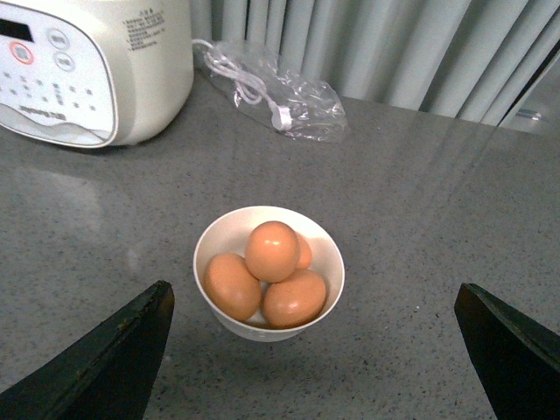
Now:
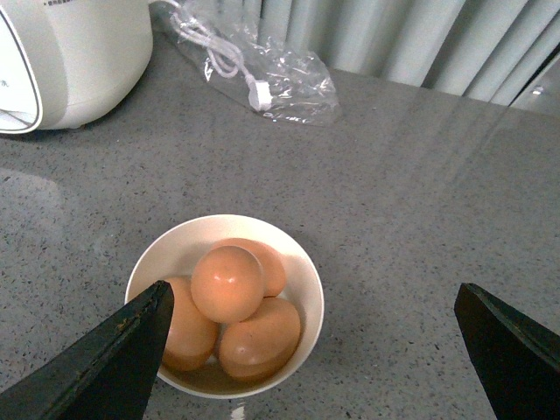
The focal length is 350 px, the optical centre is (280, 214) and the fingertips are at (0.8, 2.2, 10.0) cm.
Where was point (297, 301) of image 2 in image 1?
[322, 273]
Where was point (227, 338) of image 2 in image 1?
[270, 295]
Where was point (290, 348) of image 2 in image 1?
[318, 304]
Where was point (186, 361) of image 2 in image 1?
[239, 309]
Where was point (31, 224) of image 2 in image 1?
[106, 217]
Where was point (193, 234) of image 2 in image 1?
[238, 221]
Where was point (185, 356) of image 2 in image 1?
[238, 304]
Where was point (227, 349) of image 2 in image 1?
[271, 302]
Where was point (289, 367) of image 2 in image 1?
[319, 315]
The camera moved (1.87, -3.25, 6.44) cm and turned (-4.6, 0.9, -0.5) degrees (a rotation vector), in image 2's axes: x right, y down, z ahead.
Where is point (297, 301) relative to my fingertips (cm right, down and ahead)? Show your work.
Match in image 1: (322, 273)
Lens distortion: small
Corrected for the turn = (322, 273) rotated by (4.6, -0.9, 0.5) degrees = (316, 245)
Shift in y = 245 - 301 = -56 px
Pixels from centre = 245 - 214 = 31 px
Depth = (focal length * move down - pixels from centre * move ahead) / shift = (350 * (-3.25) - 31 * 6.44) / (-56) = (-1137.5 - 199.64) / (-56) = -1337.14 / (-56) = 23.9 cm
Right of the camera = (x - centre x) * depth / focal length = (297 - 280) * 23.9 / 350 = 1.2 cm
Down from the camera = (y - centre y) * depth / focal length = (301 - 214) * 23.9 / 350 = 5.9 cm
From the fingertips = (right, down, depth) - fingertips = (1.2, 5.9, 23.9) - (0.8, 2.2, 10.0) = (0.4, 3.7, 13.9) cm
Would closing now pinch that exact spot? no
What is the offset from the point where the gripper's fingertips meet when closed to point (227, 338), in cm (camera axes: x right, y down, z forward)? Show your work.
Match in image 1: (270, 295)
Lens distortion: small
Corrected for the turn = (270, 295) rotated by (4.6, -0.9, 0.5) degrees = (264, 266)
Shift in y = 266 - 338 = -72 px
Pixels from centre = 266 - 214 = 52 px
Depth = (focal length * move down - pixels from centre * move ahead) / shift = (350 * (-3.25) - 52 * 6.44) / (-72) = (-1137.5 - 334.88) / (-72) = -1472.38 / (-72) = 20.4 cm
Right of the camera = (x - centre x) * depth / focal length = (227 - 280) * 20.4 / 350 = -3.1 cm
Down from the camera = (y - centre y) * depth / focal length = (338 - 214) * 20.4 / 350 = 7.2 cm
From the fingertips = (right, down, depth) - fingertips = (-3.1, 7.2, 20.4) - (0.8, 2.2, 10.0) = (-3.9, 5.0, 10.4) cm
Would closing now pinch that exact spot? no
